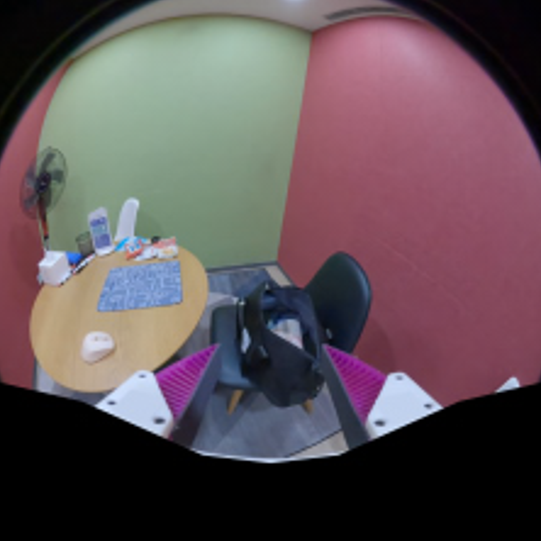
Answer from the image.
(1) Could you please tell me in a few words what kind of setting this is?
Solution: A small room with coloured walls
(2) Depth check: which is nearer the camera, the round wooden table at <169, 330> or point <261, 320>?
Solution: the round wooden table at <169, 330>
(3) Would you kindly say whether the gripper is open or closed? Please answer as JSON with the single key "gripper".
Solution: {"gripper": "open"}
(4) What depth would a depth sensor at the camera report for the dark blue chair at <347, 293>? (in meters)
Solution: 0.754 m
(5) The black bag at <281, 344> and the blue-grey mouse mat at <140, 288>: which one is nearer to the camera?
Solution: the black bag
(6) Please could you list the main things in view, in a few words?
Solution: Table, patterned mat, fan, chair, black bag
